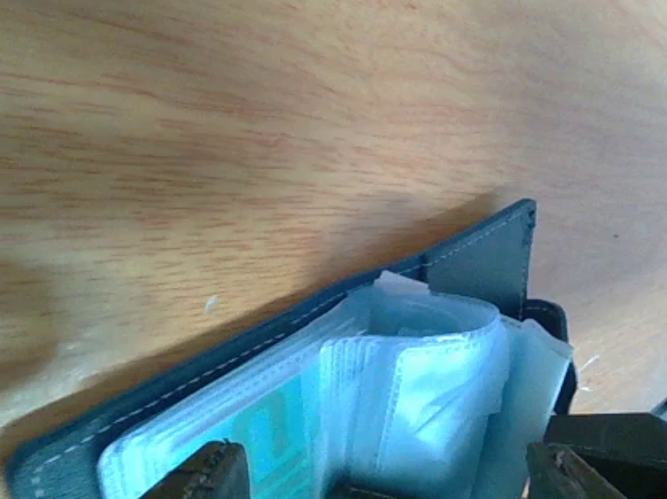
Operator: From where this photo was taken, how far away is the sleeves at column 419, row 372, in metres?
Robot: About 0.131 metres from the camera.
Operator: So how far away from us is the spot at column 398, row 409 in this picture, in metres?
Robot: It's about 0.134 metres away.
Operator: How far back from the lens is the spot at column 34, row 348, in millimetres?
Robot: That's 100 millimetres.
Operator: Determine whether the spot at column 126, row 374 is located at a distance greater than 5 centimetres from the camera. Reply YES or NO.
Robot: YES
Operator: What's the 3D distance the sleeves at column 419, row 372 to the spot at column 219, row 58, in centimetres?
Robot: Roughly 7.2 centimetres.
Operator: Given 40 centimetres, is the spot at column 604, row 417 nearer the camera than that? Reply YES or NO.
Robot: YES
